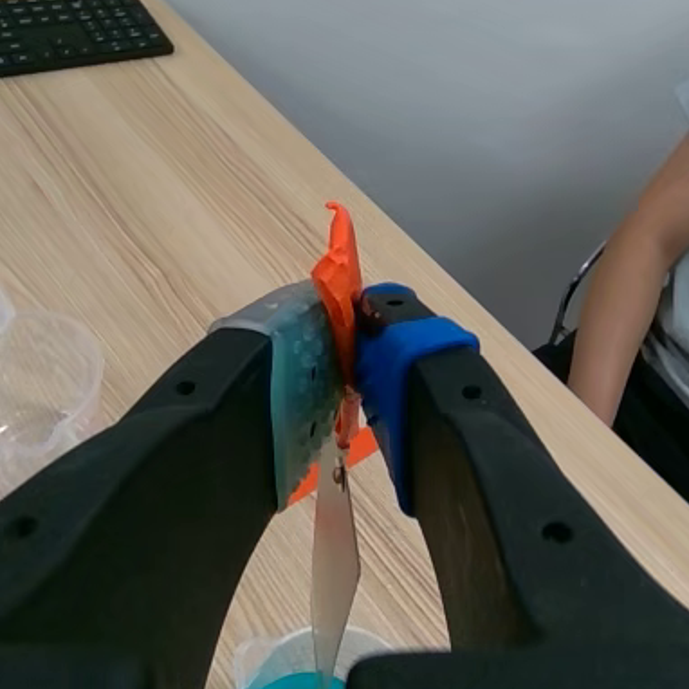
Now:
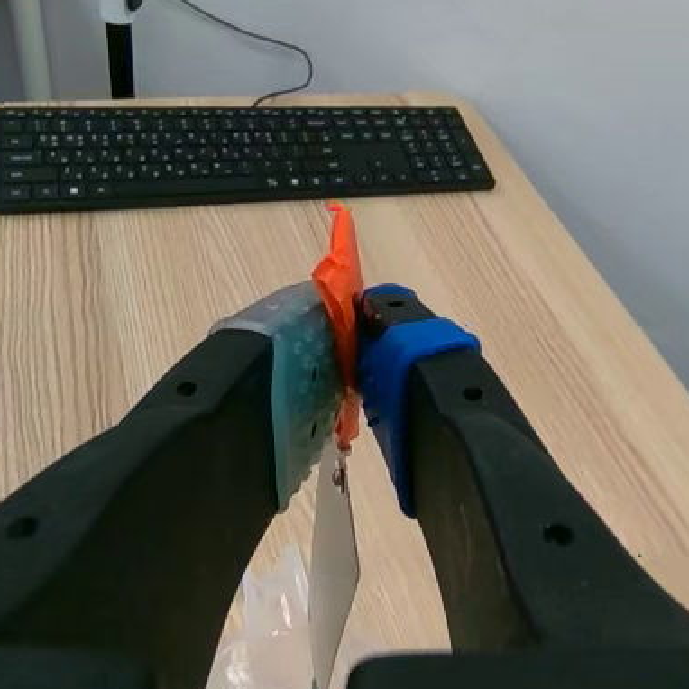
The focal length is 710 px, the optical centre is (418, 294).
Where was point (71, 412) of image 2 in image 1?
out of view
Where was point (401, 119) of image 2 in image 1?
[77, 3]
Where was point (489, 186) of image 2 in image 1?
[169, 50]
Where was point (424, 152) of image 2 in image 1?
[103, 28]
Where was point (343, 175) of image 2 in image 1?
[26, 54]
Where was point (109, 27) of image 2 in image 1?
out of view
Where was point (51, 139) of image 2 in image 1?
out of view
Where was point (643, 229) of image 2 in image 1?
[325, 79]
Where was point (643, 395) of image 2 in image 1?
[309, 186]
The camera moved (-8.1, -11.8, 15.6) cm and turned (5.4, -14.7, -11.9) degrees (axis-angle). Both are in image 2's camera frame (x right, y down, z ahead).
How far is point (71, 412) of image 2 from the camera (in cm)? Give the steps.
In image 1: out of view, so can't triangulate
Depth by eye ≈ 42.0 cm
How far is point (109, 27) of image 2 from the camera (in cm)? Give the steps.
In image 1: out of view, so can't triangulate
Depth by eye ≈ 63.6 cm
